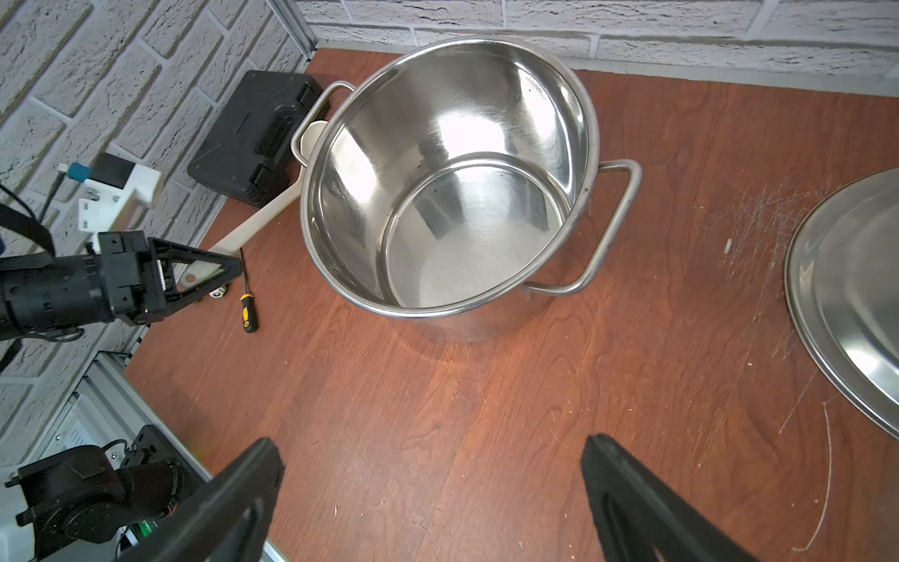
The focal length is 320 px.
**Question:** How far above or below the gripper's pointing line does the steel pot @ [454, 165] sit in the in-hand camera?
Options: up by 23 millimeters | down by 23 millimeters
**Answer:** up by 23 millimeters

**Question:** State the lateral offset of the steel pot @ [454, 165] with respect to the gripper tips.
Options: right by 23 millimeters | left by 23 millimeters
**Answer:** right by 23 millimeters

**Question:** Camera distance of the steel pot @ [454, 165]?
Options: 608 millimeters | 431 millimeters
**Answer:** 431 millimeters

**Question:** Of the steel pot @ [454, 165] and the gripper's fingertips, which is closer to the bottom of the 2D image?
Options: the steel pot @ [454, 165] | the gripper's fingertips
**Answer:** the gripper's fingertips

